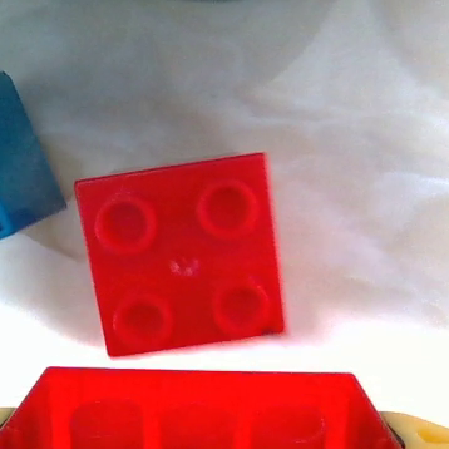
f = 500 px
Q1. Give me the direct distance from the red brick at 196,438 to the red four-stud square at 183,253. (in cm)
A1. Somewhere around 3.4 cm.

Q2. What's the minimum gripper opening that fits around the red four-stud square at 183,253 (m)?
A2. Just about 0.031 m.

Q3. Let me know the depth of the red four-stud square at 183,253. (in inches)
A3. It's roughly 3.2 in from the lens.

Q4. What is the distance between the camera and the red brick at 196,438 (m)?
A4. Approximately 0.089 m.

